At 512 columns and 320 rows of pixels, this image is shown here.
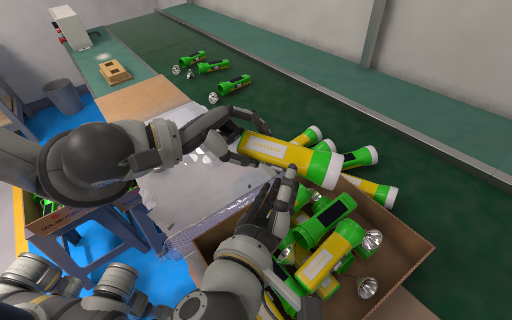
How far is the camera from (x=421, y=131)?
73.7cm

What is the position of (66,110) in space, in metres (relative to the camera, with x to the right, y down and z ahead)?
(-1.780, -0.465, 2.332)

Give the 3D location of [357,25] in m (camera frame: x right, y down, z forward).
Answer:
(0.408, -0.541, 0.999)

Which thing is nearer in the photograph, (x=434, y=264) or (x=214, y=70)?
(x=434, y=264)

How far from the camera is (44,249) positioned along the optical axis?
1.00 m

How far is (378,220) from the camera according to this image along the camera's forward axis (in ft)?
1.66

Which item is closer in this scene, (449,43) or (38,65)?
(449,43)

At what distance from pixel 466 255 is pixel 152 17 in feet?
6.98

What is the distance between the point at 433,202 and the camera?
1.877 feet

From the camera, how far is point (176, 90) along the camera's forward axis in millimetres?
1018

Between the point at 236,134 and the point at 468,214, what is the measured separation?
54.8 centimetres

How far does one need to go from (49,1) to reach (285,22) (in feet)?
7.14

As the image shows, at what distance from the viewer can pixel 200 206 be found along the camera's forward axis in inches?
23.90

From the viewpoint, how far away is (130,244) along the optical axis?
1.25m

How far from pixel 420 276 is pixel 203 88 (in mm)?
921

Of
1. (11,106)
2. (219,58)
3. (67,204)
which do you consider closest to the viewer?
(67,204)

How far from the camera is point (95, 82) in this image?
113.6 cm

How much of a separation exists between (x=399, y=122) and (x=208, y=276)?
76.9cm

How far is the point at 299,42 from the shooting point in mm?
1263

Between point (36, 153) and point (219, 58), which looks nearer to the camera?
point (36, 153)

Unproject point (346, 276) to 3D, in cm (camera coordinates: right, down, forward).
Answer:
(17.0, 21.9, 46.6)

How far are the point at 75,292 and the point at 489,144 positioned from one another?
1400 millimetres

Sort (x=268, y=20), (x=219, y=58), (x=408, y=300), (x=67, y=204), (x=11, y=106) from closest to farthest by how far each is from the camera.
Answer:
(x=67, y=204), (x=408, y=300), (x=219, y=58), (x=268, y=20), (x=11, y=106)
